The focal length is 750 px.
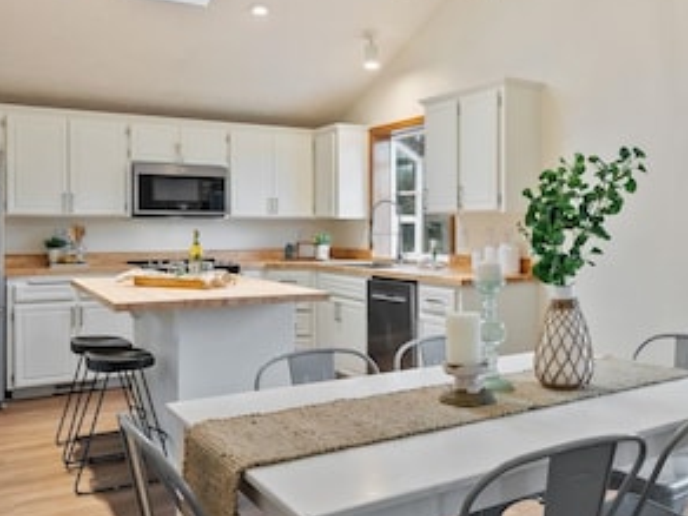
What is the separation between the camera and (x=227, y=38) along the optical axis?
5773 mm

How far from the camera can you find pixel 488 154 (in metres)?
4.80

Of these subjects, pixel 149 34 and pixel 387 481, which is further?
pixel 149 34

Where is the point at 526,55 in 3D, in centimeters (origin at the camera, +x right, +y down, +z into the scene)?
(122, -134, 485)

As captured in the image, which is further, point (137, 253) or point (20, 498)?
point (137, 253)

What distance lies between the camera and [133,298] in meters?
3.39

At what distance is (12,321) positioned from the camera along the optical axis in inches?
217

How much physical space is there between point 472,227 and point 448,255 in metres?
0.41

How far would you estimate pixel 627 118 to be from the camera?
4064 mm

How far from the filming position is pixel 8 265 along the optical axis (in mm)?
6041

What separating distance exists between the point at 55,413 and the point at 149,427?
1576mm

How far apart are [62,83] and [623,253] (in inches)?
172

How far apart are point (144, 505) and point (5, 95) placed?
513 cm

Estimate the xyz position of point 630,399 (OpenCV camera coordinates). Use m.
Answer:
(0.84, 0.41, 2.11)

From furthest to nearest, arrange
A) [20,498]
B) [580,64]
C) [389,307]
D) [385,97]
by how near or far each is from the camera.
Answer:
[385,97]
[389,307]
[580,64]
[20,498]

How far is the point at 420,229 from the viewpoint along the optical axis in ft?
20.5

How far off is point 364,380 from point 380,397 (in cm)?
22

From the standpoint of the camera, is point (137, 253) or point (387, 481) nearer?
point (387, 481)

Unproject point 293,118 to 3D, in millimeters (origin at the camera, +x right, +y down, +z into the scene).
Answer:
(-447, -1305, 7105)

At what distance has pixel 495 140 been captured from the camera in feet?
15.5

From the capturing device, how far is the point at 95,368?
142 inches

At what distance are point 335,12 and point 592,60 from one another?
7.00 feet

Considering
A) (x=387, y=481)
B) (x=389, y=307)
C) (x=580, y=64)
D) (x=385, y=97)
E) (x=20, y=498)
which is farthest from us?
(x=385, y=97)
